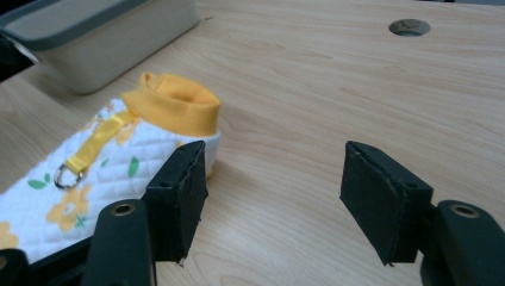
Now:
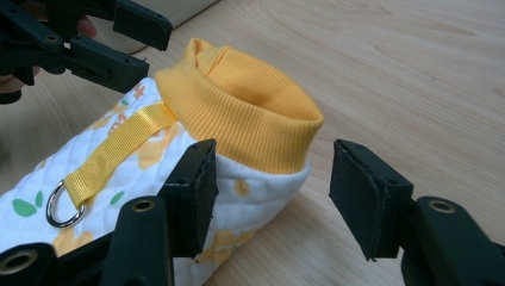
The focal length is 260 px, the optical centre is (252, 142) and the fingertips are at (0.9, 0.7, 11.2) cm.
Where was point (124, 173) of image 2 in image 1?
[107, 150]
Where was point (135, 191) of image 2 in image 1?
[116, 157]
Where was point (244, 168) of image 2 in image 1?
[180, 136]
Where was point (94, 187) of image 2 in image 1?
[87, 161]
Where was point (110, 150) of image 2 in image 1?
[95, 140]
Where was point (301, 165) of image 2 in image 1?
[214, 130]
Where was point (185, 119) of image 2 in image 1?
[143, 115]
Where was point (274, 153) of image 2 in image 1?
[197, 125]
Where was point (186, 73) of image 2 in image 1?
[141, 91]
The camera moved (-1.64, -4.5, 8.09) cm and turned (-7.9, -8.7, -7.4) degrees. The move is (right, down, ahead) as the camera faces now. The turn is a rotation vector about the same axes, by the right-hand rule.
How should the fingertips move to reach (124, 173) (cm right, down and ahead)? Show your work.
In image 1: (107, 150)
Lens distortion: small
Without the rotation = (107, 150) rotated by (7.9, 8.7, 7.4) degrees = (156, 99)
Shift in y = 99 - 173 = -74 px
Pixels from centre = 99 - 142 = -43 px
Depth = (focal length × move down - pixels from centre × move ahead) / shift = (260 × (-4.5) - (-43) × 8.09) / (-74) = (-1170 - (-347.87)) / (-74) = -822.13 / (-74) = 11.1 cm
Right of the camera = (x - centre x) × depth / focal length = (124 - 252) × 11.1 / 260 = -5.5 cm
Down from the camera = (y - centre y) × depth / focal length = (173 - 142) × 11.1 / 260 = 1.3 cm
From the fingertips = (right, down, depth) - fingertips = (-5.5, 1.3, 11.1) - (0.9, 0.7, 11.2) = (-6.4, 0.6, -0.1) cm
Would closing now pinch that exact spot? no
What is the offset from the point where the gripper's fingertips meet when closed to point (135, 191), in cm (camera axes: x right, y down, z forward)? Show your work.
In image 1: (116, 157)
Lens distortion: small
Without the rotation = (116, 157) rotated by (7.9, 8.7, 7.4) degrees = (164, 107)
Shift in y = 107 - 191 = -84 px
Pixels from centre = 107 - 142 = -35 px
Depth = (focal length × move down - pixels from centre × move ahead) / shift = (260 × (-4.5) - (-35) × 8.09) / (-84) = (-1170 - (-283.15)) / (-84) = -886.85 / (-84) = 10.6 cm
Right of the camera = (x - centre x) × depth / focal length = (135 - 252) × 10.6 / 260 = -4.8 cm
Down from the camera = (y - centre y) × depth / focal length = (191 - 142) × 10.6 / 260 = 2.0 cm
From the fingertips = (right, down, depth) - fingertips = (-4.8, 2.0, 10.6) - (0.9, 0.7, 11.2) = (-5.7, 1.3, -0.6) cm
Would closing now pinch that exact spot? no
